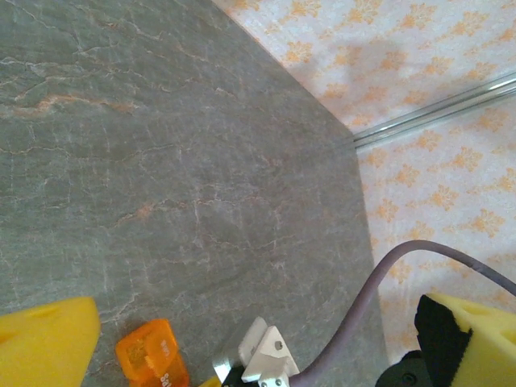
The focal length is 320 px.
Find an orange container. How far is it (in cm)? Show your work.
Location: (151, 355)
Edges: (122, 370), (179, 350)
Size in pixels = sqrt((179 - 122)**2 + (370 - 350)**2) = 60 px
Real size ~ 4.3 cm
Depth = focal length * real size / size in pixels = 320 * 4.3 / 60 = 22.9 cm
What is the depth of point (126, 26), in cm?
32.5
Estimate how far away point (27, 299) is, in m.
0.20
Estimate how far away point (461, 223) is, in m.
0.65
